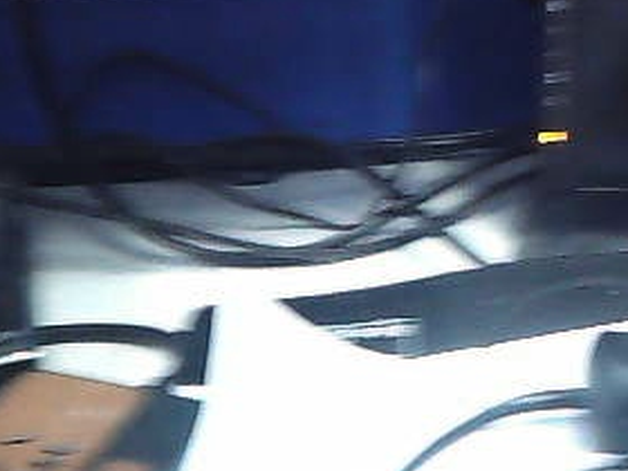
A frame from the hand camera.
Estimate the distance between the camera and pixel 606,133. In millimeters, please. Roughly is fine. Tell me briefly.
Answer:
The camera is 415 millimetres from pixel 606,133.
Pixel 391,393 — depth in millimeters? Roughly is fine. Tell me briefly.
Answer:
355 millimetres, roughly.
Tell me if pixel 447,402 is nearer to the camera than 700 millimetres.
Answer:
yes
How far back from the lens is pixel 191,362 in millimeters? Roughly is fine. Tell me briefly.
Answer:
About 390 millimetres.
